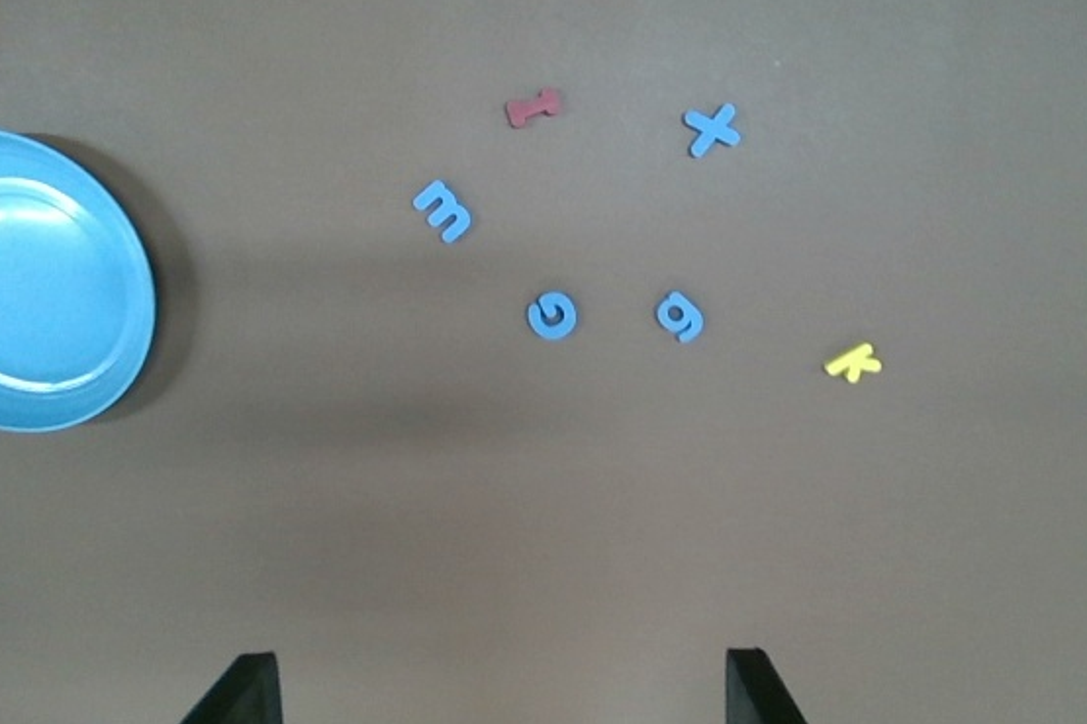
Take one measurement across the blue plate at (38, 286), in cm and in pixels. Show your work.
Physical span ≈ 19.1 cm
Edge pixels: (39, 143), (39, 431)
Span in the image = 431 - 143 = 288 px
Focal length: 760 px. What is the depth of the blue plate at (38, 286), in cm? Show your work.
Distance from the camera = focal length · physical span / span in the image = 760 · 19.1 / 288 = 50.4 cm
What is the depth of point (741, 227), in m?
0.499
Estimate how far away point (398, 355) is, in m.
0.525
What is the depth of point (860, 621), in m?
0.583
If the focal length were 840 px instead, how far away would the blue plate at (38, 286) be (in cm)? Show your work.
Distance from the camera = focal length · physical span / span in the image = 840 · 19.1 / 288 = 55.7 cm
